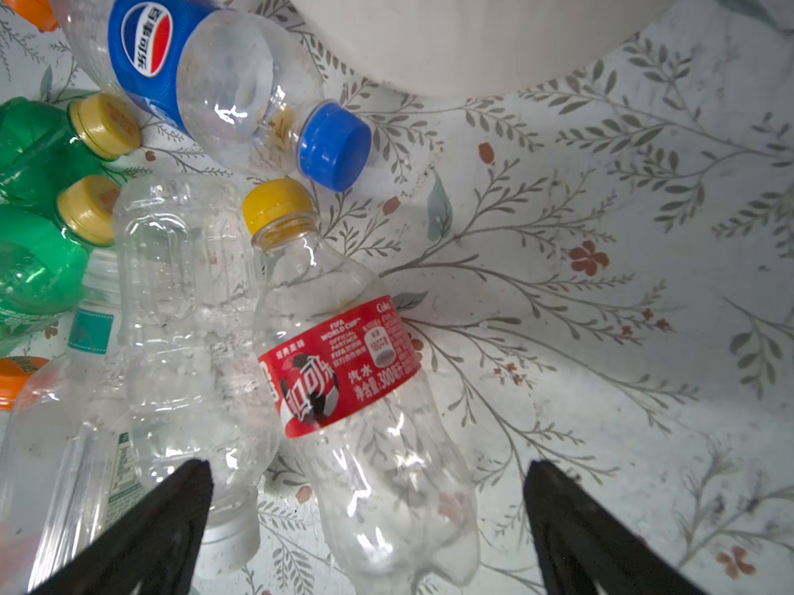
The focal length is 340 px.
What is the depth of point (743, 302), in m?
0.136
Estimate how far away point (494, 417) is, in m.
0.160
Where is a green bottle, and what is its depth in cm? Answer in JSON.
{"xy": [25, 149], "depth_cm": 18.8}
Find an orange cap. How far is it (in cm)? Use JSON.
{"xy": [8, 373], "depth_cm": 18.4}
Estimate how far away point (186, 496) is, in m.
0.080
